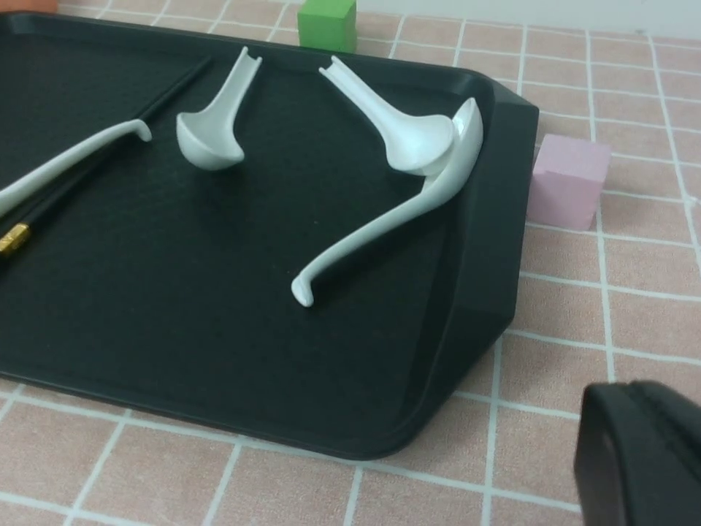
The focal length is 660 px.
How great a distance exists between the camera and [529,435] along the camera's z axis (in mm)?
273

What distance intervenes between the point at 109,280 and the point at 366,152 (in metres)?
0.172

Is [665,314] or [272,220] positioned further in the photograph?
[272,220]

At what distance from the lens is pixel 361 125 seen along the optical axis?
43.5 cm

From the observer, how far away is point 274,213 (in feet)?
1.212

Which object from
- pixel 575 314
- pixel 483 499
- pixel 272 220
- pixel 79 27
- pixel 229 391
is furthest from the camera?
pixel 79 27

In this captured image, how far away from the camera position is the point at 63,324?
31.0cm

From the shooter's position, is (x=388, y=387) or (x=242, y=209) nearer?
(x=388, y=387)

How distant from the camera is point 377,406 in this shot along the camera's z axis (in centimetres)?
28.0

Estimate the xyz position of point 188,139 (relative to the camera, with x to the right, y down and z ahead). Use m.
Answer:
(-0.092, -0.070, 0.379)

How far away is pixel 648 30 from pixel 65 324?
1.633ft

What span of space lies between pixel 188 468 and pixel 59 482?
1.89 inches

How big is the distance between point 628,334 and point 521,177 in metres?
0.099

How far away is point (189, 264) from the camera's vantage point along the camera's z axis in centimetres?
33.9

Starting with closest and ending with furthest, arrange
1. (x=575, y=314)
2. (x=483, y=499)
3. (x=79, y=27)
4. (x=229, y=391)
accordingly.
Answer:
1. (x=483, y=499)
2. (x=229, y=391)
3. (x=575, y=314)
4. (x=79, y=27)

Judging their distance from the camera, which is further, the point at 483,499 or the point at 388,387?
the point at 388,387

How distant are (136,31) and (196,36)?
4.8cm

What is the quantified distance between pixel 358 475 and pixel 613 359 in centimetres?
13.1

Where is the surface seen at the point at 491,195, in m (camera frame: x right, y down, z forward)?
(0.073, -0.035, 0.342)

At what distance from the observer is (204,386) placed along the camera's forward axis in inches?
11.24

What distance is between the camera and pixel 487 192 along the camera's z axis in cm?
34.4

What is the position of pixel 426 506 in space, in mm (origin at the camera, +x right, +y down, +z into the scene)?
(29, 93, 250)

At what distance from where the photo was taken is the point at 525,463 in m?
0.264
